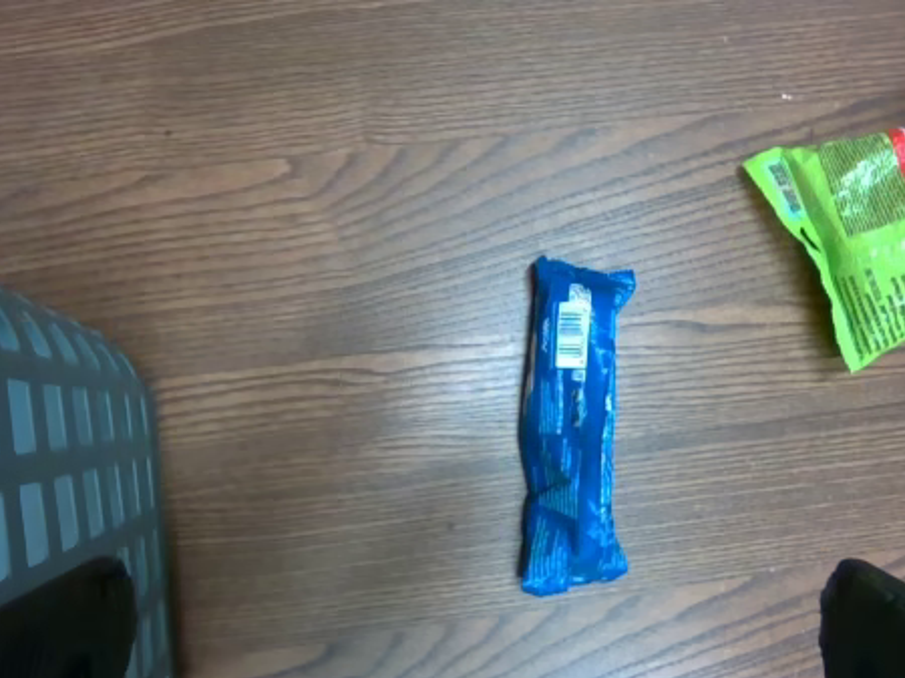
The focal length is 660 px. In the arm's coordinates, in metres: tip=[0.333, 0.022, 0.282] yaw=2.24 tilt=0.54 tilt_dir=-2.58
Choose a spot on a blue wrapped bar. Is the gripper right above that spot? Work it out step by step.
Blue wrapped bar: pixel (574, 427)
Going straight down, the gripper lands at: (436, 461)
Gap right in the image: about 0.076 m
Gap up in the image: about 0.022 m
Image right, in the arm's axes = (cos(yaw), sin(yaw)) = (cos(2.24), sin(2.24)) = (-0.620, 0.784)
Image up, in the arm's axes = (-sin(yaw), cos(yaw)) = (-0.784, -0.620)
Move = gap right * image right + gap up * image up = 0.076 * (-0.620, 0.784) + 0.022 * (-0.784, -0.620) = (-0.064, 0.046) m
Goal = tip + move = (0.333, 0.022) + (-0.064, 0.046) = (0.269, 0.068) m
Length of the move = sqrt((-0.064)^2 + 0.046^2) = 0.079 m
Lined up (within 0.02 m)? 0.079 >= 0.02, so no
